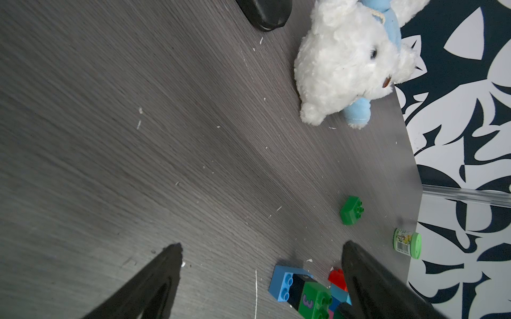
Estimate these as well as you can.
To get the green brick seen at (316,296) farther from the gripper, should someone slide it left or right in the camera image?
Right.
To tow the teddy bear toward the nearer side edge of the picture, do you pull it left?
No.
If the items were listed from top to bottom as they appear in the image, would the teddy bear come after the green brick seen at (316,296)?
No.
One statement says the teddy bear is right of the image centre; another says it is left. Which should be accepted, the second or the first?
The first.
